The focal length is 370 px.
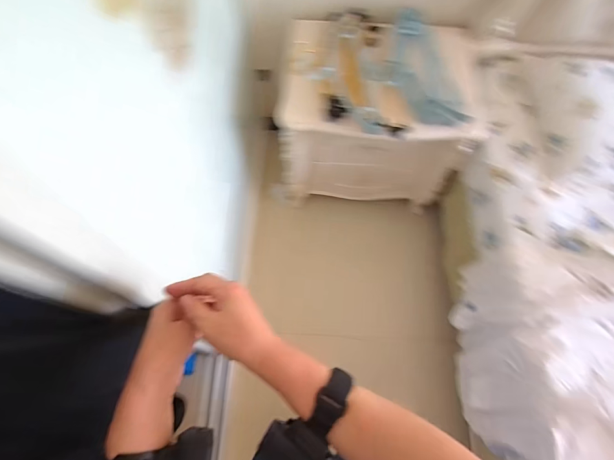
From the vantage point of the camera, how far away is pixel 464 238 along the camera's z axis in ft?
3.845

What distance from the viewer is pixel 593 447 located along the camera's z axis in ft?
2.517

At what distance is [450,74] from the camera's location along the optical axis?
1.065 metres

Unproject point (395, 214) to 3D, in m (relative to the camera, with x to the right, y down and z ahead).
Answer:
(0.367, -0.063, 1.508)

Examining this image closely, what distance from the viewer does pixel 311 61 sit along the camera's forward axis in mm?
1020

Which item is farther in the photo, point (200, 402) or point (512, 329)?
point (200, 402)

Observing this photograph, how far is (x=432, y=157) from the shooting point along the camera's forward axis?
3.877 ft

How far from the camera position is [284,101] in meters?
1.028

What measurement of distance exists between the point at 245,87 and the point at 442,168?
2.392ft

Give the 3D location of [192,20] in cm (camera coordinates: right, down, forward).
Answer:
(-21.4, -39.0, 68.2)

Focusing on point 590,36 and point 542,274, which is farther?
point 590,36

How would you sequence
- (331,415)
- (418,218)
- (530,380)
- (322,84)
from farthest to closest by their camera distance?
(418,218) > (322,84) > (530,380) > (331,415)

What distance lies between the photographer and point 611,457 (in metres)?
0.762

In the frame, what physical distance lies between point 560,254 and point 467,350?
35.0 cm

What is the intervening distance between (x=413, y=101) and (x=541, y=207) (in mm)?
452

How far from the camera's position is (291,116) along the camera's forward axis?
998 mm

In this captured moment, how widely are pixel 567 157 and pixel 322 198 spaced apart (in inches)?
32.39

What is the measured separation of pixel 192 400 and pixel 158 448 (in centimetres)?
87.2

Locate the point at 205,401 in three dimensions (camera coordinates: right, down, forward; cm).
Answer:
(-31.0, 52.6, 112.0)

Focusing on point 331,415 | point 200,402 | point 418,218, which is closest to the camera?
point 331,415

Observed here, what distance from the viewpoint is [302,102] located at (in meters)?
0.996

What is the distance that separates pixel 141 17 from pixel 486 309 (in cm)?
98.8
